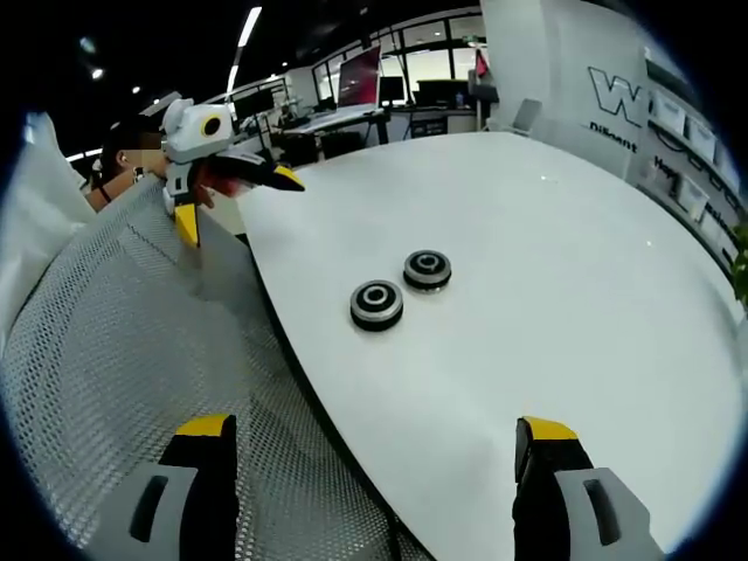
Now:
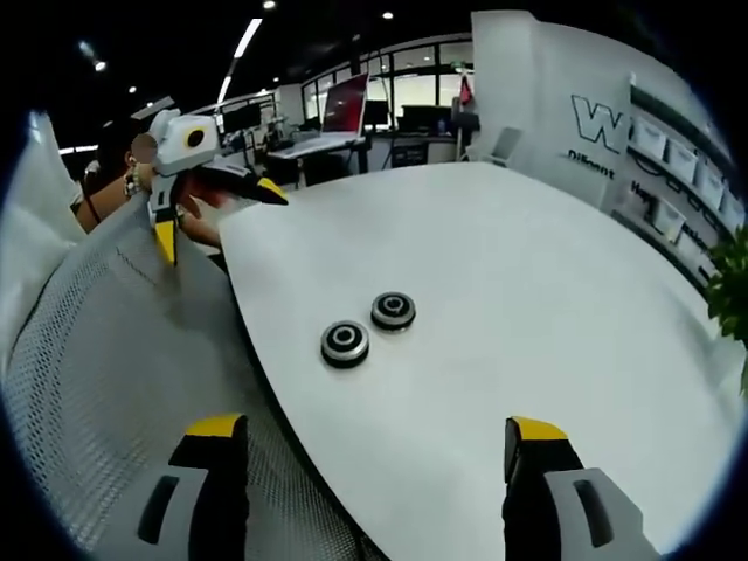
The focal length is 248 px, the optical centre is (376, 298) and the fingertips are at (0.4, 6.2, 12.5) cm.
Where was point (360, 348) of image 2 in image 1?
[394, 308]
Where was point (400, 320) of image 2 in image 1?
[435, 279]
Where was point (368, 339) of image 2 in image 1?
[402, 299]
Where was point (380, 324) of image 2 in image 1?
[413, 283]
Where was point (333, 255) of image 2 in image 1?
[359, 219]
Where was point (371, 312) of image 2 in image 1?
[403, 271]
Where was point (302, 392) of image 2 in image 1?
[329, 357]
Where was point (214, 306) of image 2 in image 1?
[236, 279]
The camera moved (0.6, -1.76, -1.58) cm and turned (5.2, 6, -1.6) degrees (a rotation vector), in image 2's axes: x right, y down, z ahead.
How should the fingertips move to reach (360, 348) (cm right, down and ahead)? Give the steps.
Match in image 1: (394, 308)
Lens distortion: too large to triangulate
Depth ≈ 20.7 cm
Right of the camera = (x - centre x) · depth / focal length = (360 - 376) · 20.7 / 248 = -1.3 cm
Down from the camera = (y - centre y) · depth / focal length = (348 - 298) · 20.7 / 248 = 4.2 cm
From the fingertips = (right, down, depth) - fingertips = (-1.3, 4.2, 20.7) - (0.4, 6.2, 12.5) = (-1.7, -2.0, 8.2) cm
Between the fingers? no
